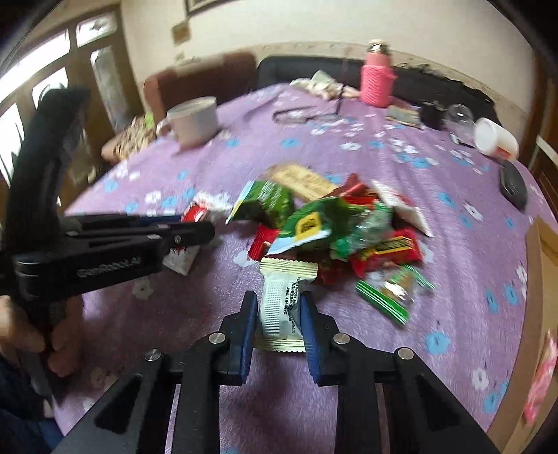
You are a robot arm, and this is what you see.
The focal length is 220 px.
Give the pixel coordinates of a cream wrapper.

[284, 300]

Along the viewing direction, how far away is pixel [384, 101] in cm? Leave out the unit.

39.7

